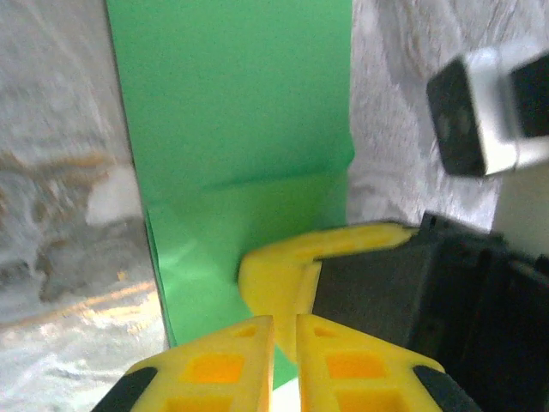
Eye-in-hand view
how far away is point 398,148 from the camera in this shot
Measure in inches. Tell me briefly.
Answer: 7.5in from the camera.
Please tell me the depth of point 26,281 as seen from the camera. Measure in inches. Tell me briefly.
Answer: 3.4in, roughly.
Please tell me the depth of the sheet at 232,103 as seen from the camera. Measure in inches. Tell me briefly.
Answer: It's roughly 4.5in from the lens.
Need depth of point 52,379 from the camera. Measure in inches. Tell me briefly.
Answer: 3.8in.
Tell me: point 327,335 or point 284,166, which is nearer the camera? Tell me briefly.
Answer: Point 327,335 is in front.
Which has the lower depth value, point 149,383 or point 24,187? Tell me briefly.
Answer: I'd say point 149,383.
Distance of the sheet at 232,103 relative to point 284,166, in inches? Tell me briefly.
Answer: Best guess: 1.3in.
